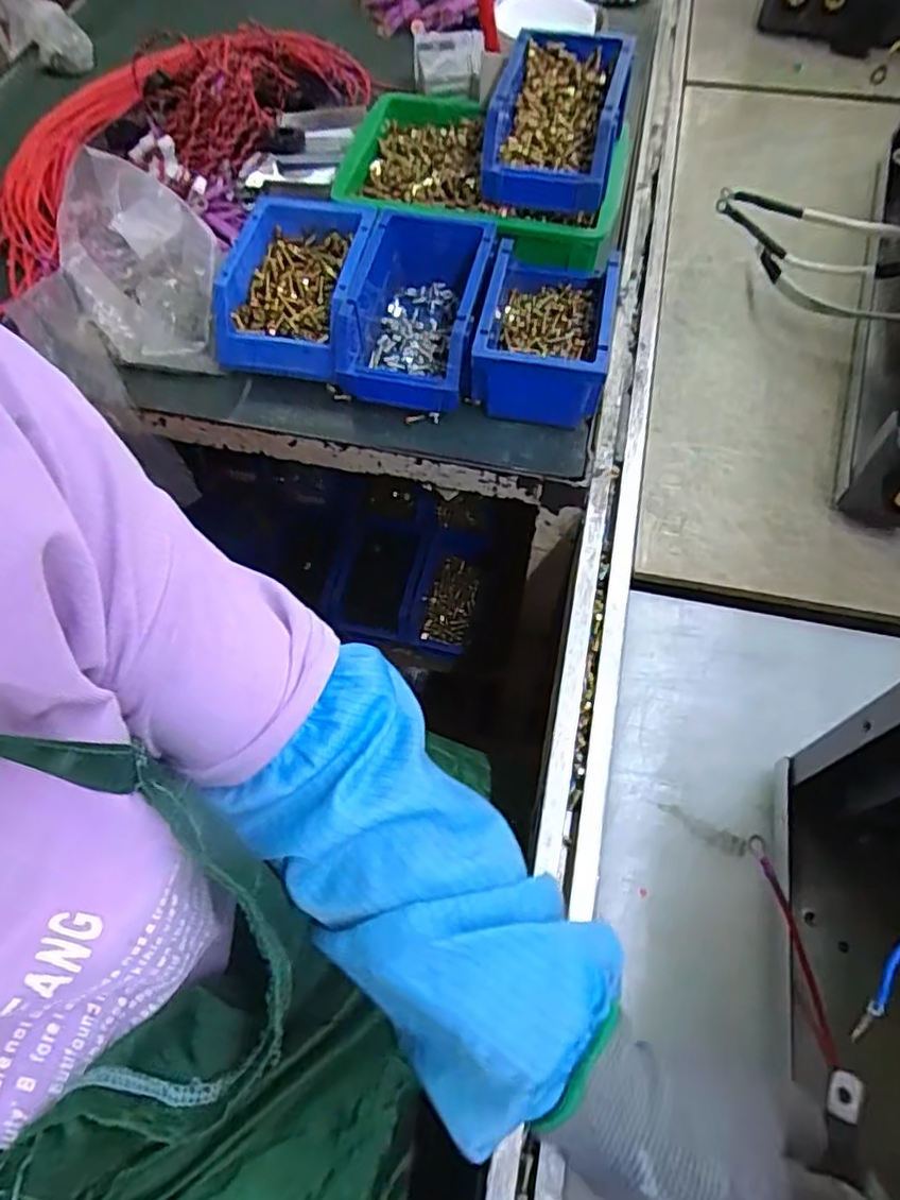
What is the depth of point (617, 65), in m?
0.558
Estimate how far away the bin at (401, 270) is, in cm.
58.1
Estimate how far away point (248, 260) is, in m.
0.556
